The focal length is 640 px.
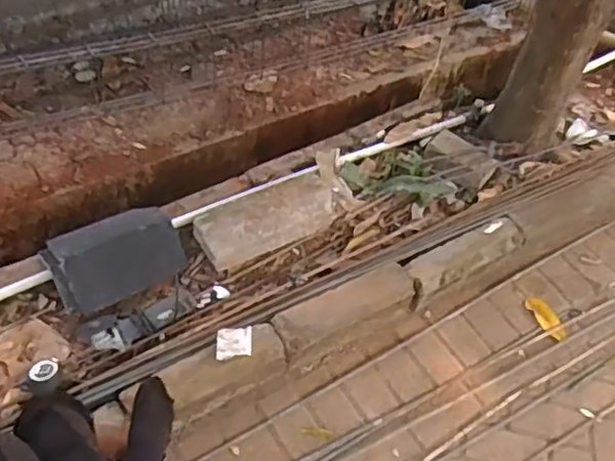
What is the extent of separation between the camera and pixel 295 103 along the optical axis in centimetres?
244.1

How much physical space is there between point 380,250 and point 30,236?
117.0 centimetres

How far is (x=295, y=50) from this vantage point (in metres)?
2.492

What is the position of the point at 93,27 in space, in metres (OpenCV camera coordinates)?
(-0.772, -0.735, 2.325)

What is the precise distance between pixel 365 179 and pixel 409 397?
64.1cm

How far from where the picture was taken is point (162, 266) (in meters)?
1.710

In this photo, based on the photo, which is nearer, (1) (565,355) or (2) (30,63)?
(1) (565,355)

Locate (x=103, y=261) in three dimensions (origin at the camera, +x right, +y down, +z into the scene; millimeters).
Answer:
(-517, 79, 1628)

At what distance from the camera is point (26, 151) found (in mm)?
2109

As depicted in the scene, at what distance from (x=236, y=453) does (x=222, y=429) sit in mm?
69

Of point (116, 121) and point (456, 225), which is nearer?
point (456, 225)

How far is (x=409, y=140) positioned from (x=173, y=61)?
0.947m

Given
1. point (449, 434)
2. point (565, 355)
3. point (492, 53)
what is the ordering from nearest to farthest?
1. point (449, 434)
2. point (565, 355)
3. point (492, 53)

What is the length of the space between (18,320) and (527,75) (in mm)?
1522

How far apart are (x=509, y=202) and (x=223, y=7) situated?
1.379 metres

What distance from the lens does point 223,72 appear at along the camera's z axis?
7.908ft

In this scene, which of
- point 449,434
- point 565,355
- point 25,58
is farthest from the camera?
point 25,58

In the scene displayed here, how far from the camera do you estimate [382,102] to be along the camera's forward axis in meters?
2.539

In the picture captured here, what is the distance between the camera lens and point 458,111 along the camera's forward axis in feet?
6.966

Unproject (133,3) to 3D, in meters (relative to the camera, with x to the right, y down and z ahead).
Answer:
(-0.640, -0.837, 2.371)

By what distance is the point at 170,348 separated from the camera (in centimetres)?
156.9

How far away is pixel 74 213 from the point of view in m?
2.156

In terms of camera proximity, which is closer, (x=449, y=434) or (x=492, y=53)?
(x=449, y=434)
